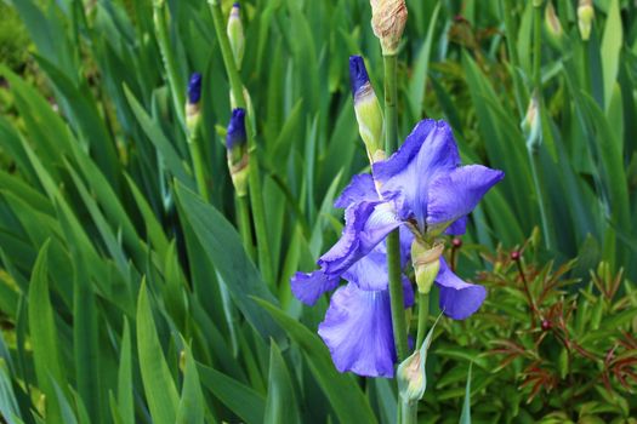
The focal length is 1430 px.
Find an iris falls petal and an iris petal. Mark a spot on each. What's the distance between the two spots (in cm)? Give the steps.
Iris falls petal: pixel (360, 331), depth ≈ 87.5 cm
Iris petal: pixel (417, 167), depth ≈ 83.7 cm
Offset across the image ≈ 10.4 cm
Depth offset = 87.5 - 83.7 = 3.8 cm
Straight-line distance = √(offset across the image² + depth offset²) = √(10.4² + 3.8²) = 11.1 cm
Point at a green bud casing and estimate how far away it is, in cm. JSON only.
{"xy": [426, 264], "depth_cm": 84.7}
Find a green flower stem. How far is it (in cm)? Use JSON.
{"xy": [396, 235], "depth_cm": 84.8}
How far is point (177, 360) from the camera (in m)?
1.161
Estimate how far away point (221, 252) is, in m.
1.164
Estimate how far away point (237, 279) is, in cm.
116.8
